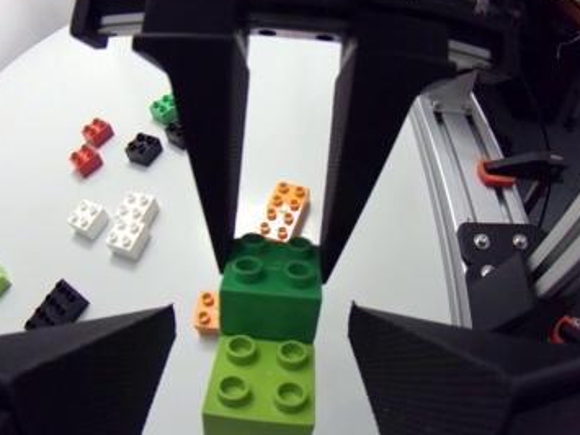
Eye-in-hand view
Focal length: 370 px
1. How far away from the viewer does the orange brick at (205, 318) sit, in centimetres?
Around 27.9 cm
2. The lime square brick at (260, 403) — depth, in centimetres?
Around 9.4 cm
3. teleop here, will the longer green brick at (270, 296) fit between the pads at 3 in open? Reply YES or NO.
YES
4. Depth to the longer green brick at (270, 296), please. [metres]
Around 0.107 m
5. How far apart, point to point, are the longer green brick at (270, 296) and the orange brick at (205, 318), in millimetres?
Around 186 mm
